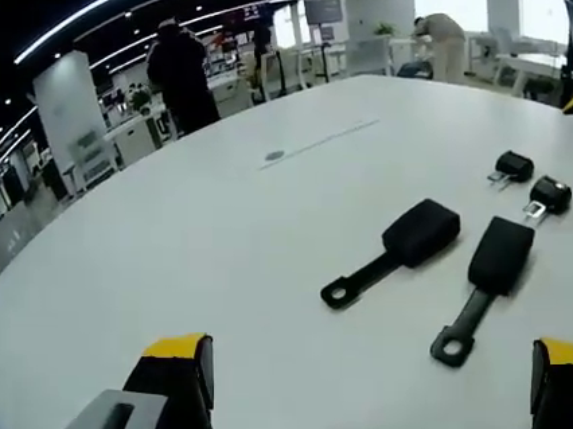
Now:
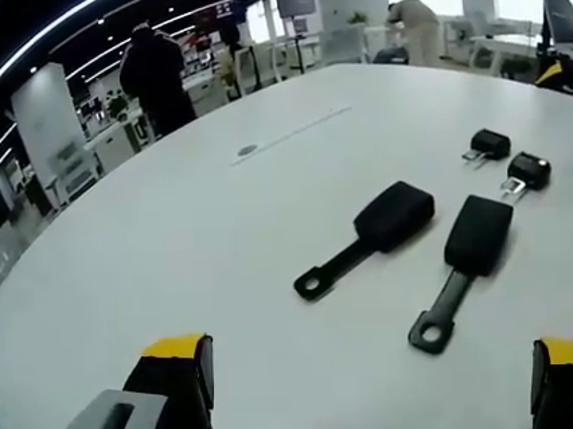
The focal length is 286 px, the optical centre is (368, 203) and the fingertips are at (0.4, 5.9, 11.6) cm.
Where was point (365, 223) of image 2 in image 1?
[392, 238]
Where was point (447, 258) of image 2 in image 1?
[470, 277]
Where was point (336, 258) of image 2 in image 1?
[363, 270]
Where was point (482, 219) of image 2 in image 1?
[505, 241]
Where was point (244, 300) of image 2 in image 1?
[266, 305]
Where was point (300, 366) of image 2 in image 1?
[322, 373]
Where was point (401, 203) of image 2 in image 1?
[428, 221]
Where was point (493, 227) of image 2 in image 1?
[515, 249]
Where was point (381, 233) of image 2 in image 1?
[408, 248]
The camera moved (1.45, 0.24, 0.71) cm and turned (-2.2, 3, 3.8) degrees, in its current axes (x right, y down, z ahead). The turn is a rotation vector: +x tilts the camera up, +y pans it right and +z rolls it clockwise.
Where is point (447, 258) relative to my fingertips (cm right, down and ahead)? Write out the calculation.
Same point in image 1: (470, 277)
Lens distortion: too large to triangulate
Depth ≈ 24.2 cm
Right of the camera ≈ 6.9 cm
Down from the camera ≈ 4.9 cm
Offset = (right, down, depth) - fingertips = (6.9, 4.9, 24.2) - (0.4, 5.9, 11.6) = (6.5, -1.0, 12.6) cm
Is that point where the fingertips would close? no
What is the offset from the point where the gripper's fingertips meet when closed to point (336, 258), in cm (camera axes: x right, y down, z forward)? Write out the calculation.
Same point in image 1: (363, 270)
Lens distortion: small
Without the rotation = (363, 270) rotated by (2.2, -3, -3.8) degrees = (352, 259)
Disparity in x = 352 - 336 = 16 px
Pixels from centre = 352 - 368 = -16 px
Depth = (focal length · move right - pixels from centre · move ahead) / disparity = (286 · 1.45 - (-16) · 0.71) / 16 = (414.7 - (-11.36)) / 16 = 426.06 / 16 = 26.6 cm
Right of the camera ≈ -3.0 cm
Down from the camera ≈ 5.3 cm
Offset = (right, down, depth) - fingertips = (-3.0, 5.3, 26.6) - (0.4, 5.9, 11.6) = (-3.4, -0.6, 15.0) cm
Is that point where the fingertips would close? no
